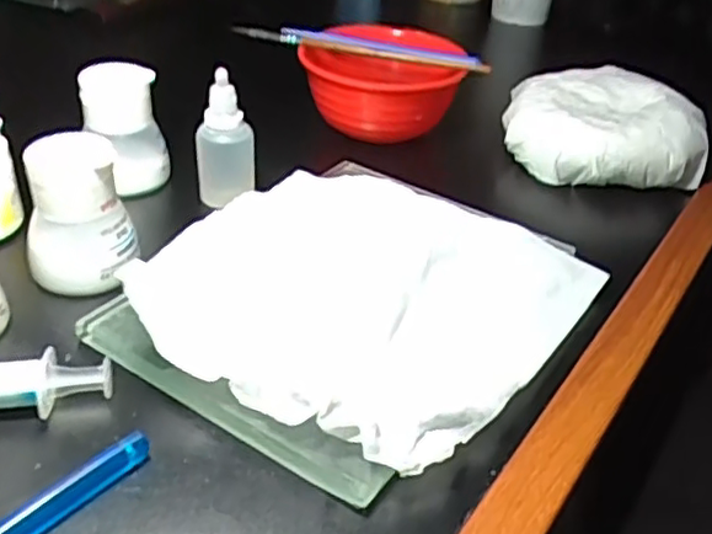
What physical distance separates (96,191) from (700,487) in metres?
1.09

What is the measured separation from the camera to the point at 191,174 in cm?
43.3

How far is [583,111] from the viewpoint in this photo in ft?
1.55

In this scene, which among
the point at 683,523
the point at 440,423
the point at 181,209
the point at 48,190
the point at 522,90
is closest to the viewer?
the point at 440,423

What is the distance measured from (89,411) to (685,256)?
0.30 metres

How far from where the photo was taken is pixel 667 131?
0.45 meters

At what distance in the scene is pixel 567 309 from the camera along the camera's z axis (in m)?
0.38

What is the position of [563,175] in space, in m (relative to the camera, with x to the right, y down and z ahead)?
(0.127, -0.056, 0.462)

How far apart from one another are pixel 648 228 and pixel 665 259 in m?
0.09

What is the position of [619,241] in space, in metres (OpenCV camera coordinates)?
(0.170, -0.016, 0.489)

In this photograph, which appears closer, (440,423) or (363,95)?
(440,423)

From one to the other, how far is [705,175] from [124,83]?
0.35 m

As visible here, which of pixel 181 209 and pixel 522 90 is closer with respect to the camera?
pixel 181 209

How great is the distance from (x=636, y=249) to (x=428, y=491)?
0.940ft

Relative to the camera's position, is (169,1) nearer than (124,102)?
No

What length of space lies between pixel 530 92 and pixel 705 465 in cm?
85.8

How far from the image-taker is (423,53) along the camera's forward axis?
50.1 centimetres

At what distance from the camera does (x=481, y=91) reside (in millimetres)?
500

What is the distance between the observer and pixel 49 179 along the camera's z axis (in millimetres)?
331

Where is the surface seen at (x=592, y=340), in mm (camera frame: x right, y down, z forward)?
(108, 33, 346)

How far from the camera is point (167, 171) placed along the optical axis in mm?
443

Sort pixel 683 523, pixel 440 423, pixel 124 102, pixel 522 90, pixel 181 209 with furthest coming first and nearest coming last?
1. pixel 683 523
2. pixel 522 90
3. pixel 181 209
4. pixel 124 102
5. pixel 440 423

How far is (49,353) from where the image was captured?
29.7 cm
